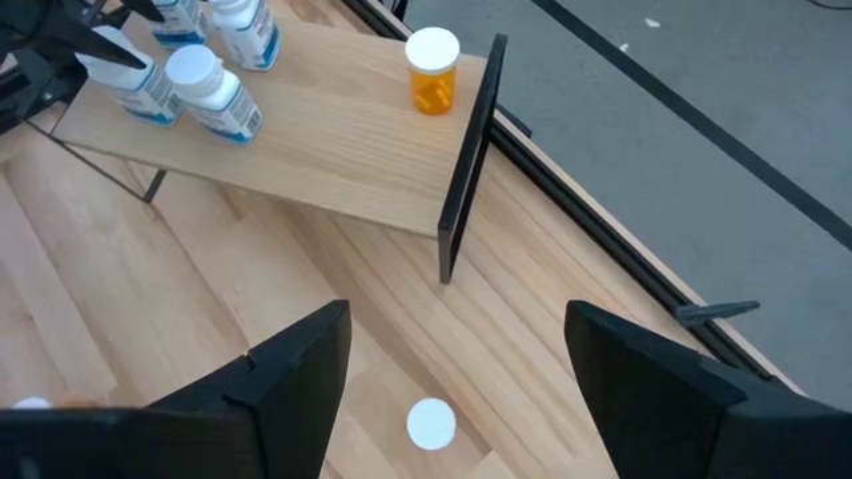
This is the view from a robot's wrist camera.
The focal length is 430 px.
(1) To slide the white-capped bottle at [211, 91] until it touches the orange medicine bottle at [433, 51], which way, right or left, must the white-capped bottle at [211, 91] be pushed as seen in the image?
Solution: right
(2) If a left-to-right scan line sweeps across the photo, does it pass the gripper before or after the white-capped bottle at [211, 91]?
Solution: after
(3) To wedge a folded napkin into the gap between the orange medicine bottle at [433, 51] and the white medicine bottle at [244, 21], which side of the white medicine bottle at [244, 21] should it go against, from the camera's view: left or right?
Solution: right
